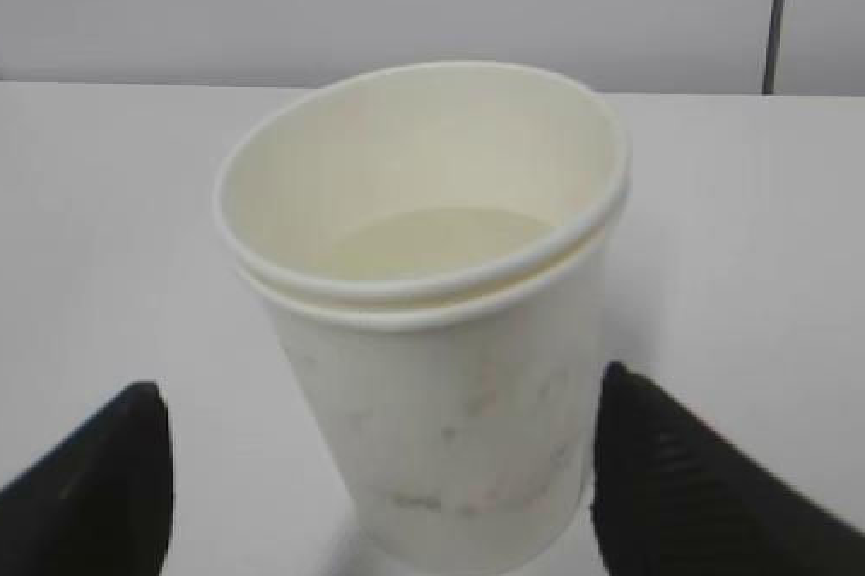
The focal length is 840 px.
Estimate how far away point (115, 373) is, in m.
0.249
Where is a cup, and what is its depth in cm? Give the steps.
Position in the image: (417, 216)
Edge pixels: (369, 73), (576, 505)
Span in pixels = sqrt((576 - 369)^2 + (505 - 73)^2) = 479 px
True span ≈ 10.2 cm
Depth = focal length * true span / span in pixels = 840 * 10.2 / 479 = 17.9 cm
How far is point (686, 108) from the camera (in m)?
0.321
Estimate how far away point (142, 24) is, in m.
0.411
